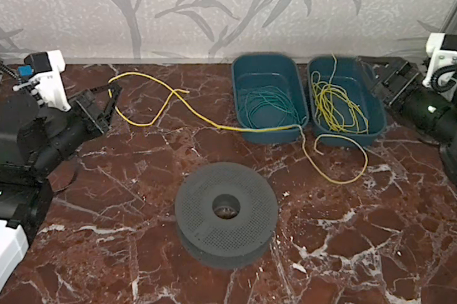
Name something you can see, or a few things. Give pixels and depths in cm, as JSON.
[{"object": "dark grey foam spool", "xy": [234, 224], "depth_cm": 87.3}]
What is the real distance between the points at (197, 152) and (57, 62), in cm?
47.8
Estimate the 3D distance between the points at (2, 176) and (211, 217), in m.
0.432
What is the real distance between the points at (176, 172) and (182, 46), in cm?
38.0
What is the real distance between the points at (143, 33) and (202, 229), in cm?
56.5
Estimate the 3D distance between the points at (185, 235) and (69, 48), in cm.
64.3
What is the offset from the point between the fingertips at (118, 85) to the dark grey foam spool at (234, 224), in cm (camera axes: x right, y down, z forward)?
19.7, 25.8, 14.4
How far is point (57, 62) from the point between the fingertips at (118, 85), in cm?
10.7
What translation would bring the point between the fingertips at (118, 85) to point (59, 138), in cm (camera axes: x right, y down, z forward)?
-6.2, 7.5, -10.6
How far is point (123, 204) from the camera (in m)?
0.973
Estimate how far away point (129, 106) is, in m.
1.146
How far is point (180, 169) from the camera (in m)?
1.031
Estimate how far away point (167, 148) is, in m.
1.066
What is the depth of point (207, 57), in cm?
127.7
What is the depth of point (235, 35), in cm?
122.4
